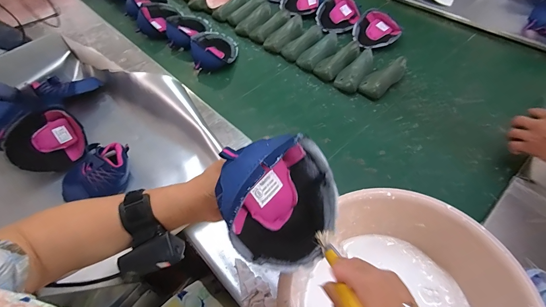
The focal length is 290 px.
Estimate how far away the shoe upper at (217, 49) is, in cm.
93.1
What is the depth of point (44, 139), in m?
0.621
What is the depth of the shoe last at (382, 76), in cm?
79.7
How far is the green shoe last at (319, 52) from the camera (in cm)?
88.1
